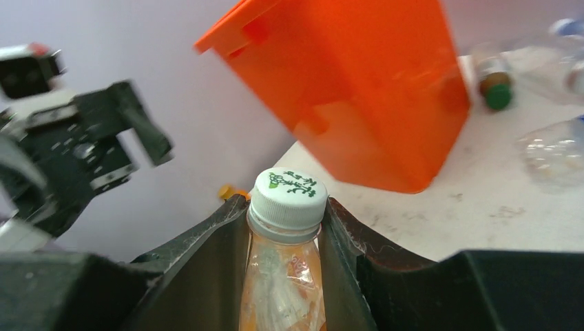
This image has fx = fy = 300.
Operator: Assess if the surface at (x=529, y=112) is at a larger distance from the camera than the surface at (x=238, y=91).
Robot: No.
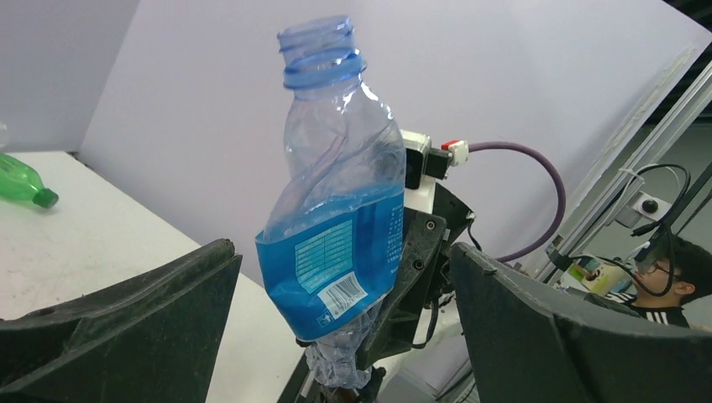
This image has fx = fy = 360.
Operator: Assess if the surface at (x=636, y=44) is at a larger distance from the camera than the surface at (x=123, y=107).
Robot: No.
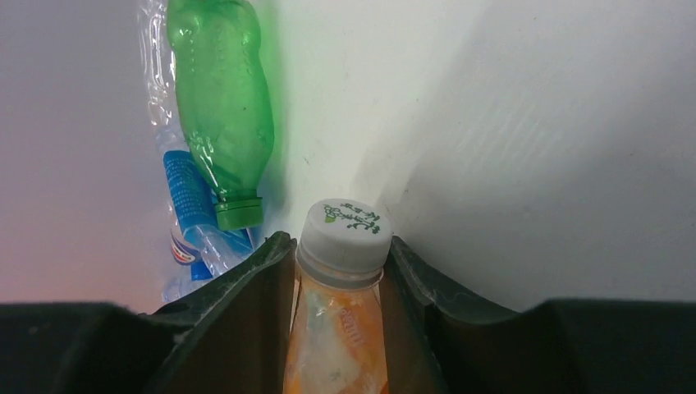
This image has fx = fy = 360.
Operator: Assess if the surface at (x=315, y=361) is at a larger distance from the camera than the surface at (x=255, y=143).
Robot: No.
